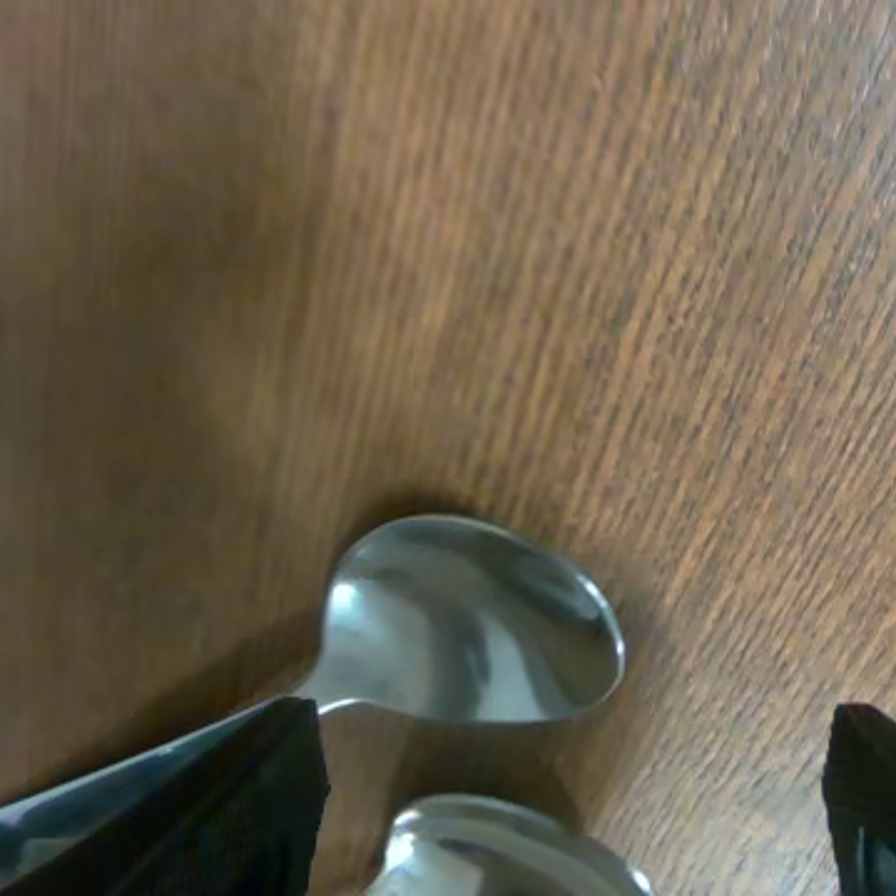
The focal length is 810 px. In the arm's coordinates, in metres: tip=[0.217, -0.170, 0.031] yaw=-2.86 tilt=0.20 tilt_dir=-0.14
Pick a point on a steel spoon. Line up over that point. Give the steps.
Steel spoon: at (469, 623)
Where the gripper would land: (611, 570)
Error right in the picture: about -0.024 m
Error up in the picture: about -0.012 m
Picture right, in the arm's axes = (cos(yaw), sin(yaw)) = (cos(-2.86), sin(-2.86)) = (-0.961, -0.278)
Picture up, in the arm's axes = (-sin(yaw), cos(yaw)) = (0.278, -0.961)
Move = error right * picture right + error up * picture up = -0.024 * (-0.961, -0.278) + (-0.012) * (0.278, -0.961) = (0.020, 0.018) m
New position = tip + move = (0.217, -0.170) + (0.020, 0.018) = (0.237, -0.152) m
Distance to move = sqrt(0.020^2 + 0.018^2) = 0.027 m
Lined up before moving (within 0.02 m)? 0.027 >= 0.02, so no
